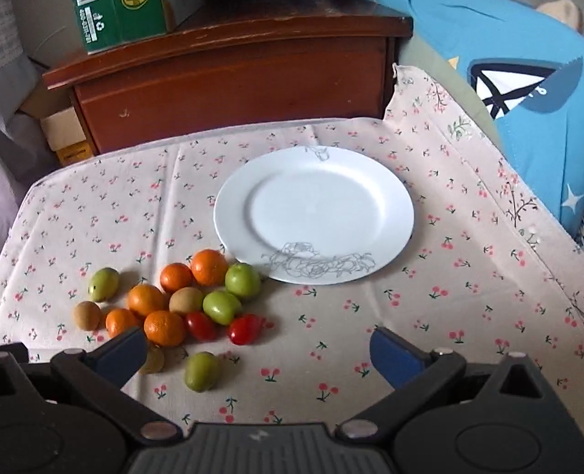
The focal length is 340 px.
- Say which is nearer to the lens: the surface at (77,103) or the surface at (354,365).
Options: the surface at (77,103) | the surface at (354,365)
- the surface at (354,365)
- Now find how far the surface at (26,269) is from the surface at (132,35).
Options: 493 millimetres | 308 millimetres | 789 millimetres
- 308 millimetres
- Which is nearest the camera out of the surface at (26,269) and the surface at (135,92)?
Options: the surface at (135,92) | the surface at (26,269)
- the surface at (26,269)
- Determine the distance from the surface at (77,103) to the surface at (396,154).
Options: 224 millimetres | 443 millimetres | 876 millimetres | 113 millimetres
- 443 millimetres
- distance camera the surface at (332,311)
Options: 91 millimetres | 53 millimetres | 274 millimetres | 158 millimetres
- 274 millimetres
